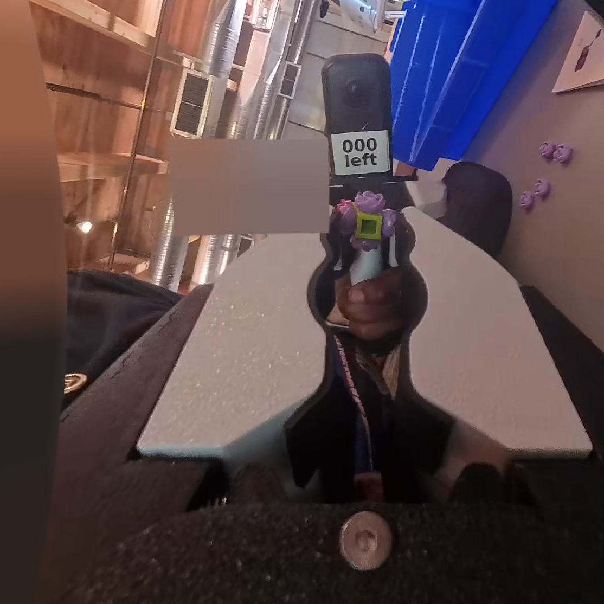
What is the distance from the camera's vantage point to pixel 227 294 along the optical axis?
0.096 meters

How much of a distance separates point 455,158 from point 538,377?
0.396 meters

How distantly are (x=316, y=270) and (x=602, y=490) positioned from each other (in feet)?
0.213

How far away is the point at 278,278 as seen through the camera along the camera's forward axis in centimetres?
9.8

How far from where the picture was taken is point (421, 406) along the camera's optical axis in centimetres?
7.1

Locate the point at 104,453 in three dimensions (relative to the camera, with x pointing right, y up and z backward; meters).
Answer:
(-0.027, -0.020, -0.072)

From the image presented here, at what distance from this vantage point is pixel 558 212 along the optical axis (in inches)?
7.47

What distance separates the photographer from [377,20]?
125.1 cm

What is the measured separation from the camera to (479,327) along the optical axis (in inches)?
3.20

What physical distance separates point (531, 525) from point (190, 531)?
4.0 cm

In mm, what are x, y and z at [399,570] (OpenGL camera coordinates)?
(11, -29, -51)

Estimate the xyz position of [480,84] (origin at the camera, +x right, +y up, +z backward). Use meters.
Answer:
(0.148, 0.182, -0.321)

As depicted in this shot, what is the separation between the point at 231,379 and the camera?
0.079 m

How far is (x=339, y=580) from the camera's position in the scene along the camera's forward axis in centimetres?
5.2

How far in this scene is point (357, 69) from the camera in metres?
0.258
